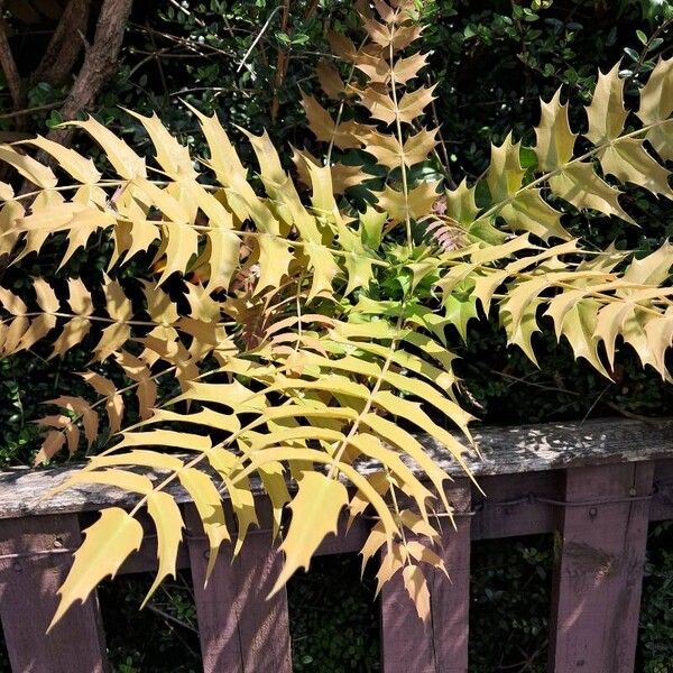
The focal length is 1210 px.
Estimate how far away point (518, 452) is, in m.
1.477
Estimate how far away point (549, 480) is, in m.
1.517
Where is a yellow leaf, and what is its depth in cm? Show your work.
Position in the image: (99, 556)
Edge pixels: (47, 632), (129, 516)
Size in pixels = √((129 - 47)² + (632 - 516)²) = 142 px
Physical size ≈ 12.2 cm
Distance = focal length · physical size / size in pixels = 1210 · 12.2 / 142 = 104.0 cm
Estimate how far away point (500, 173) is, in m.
1.352
